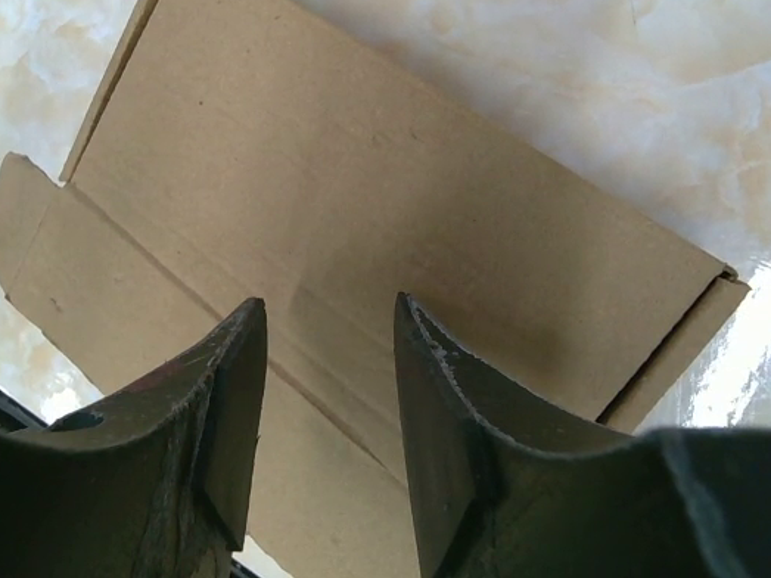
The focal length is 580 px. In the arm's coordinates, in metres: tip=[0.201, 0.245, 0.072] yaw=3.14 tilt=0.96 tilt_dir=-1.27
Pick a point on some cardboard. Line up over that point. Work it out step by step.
Cardboard: pixel (255, 155)
Where the gripper would land: (345, 305)
Gap right in the picture ~ -0.027 m
Gap up in the picture ~ 0.042 m
Picture right, in the arm's axes = (cos(yaw), sin(yaw)) = (cos(3.14), sin(3.14)) = (-1.000, 0.002)
Picture up, in the arm's axes = (-sin(yaw), cos(yaw)) = (-0.002, -1.000)
Move = gap right * picture right + gap up * picture up = -0.027 * (-1.000, 0.002) + 0.042 * (-0.002, -1.000) = (0.027, -0.042) m
New position = tip + move = (0.201, 0.245) + (0.027, -0.042) = (0.228, 0.203) m
Length of the move = sqrt(0.027**2 + (-0.042)**2) = 0.050 m
Lined up to begin with (within 0.02 m)? 0.050 >= 0.02, so no
